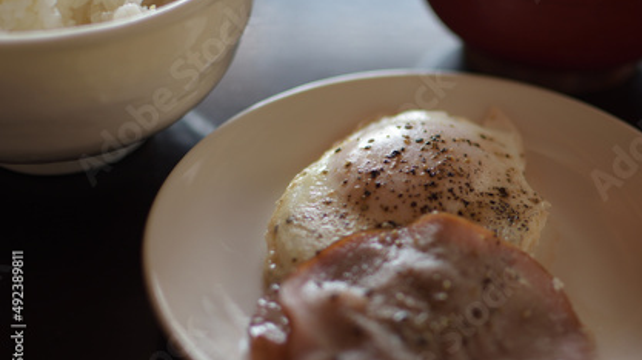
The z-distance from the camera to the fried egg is 35.6 cm.
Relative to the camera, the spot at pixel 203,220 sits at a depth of 35.8 cm.
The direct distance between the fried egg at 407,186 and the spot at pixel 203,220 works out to 6.3 cm.
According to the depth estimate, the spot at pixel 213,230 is 35.8 cm from the camera.
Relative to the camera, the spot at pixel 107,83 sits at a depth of 33.8 cm.
